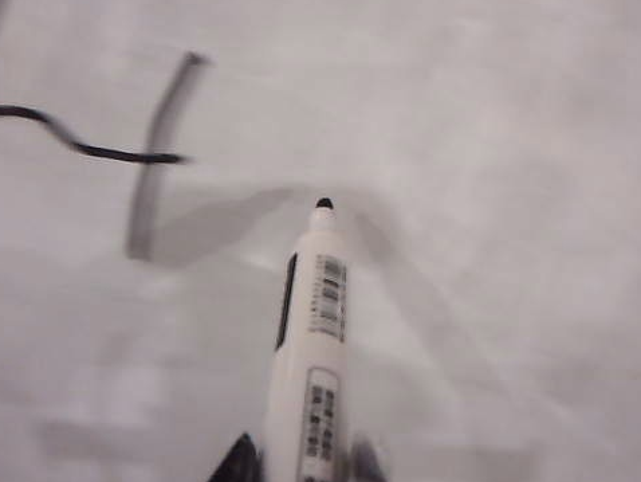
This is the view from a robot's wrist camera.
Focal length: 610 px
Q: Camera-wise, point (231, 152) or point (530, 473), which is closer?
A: The nearer one is point (231, 152).
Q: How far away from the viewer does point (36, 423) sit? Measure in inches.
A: Roughly 9.5 in from the viewpoint.
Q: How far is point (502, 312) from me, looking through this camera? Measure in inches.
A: Somewhere near 7.5 in.
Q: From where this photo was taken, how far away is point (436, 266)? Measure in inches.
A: The camera is 7.4 in from point (436, 266).
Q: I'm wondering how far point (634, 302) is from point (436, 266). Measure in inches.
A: 2.4 in or so.
